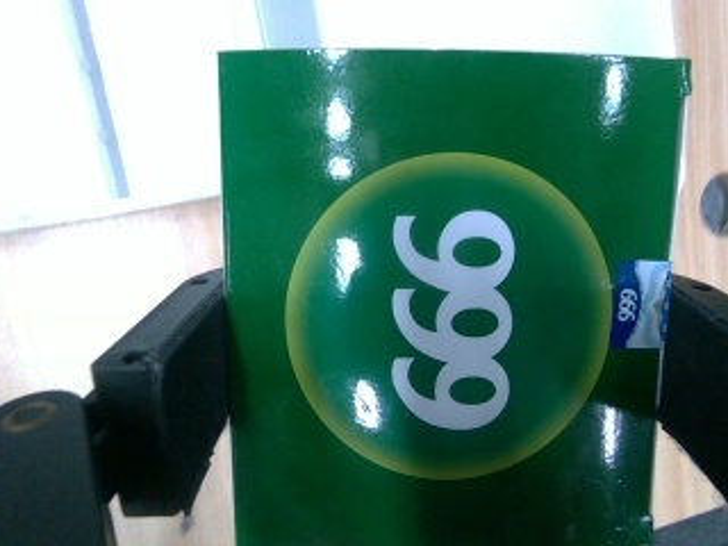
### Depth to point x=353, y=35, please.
About 30.8 centimeters.

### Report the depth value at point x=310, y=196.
About 7.7 centimeters.

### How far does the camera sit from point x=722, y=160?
About 37.4 centimeters.

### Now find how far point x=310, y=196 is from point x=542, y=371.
About 4.7 centimeters.

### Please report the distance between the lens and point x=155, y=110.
About 29.1 centimeters.

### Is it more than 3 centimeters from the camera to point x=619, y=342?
Yes.

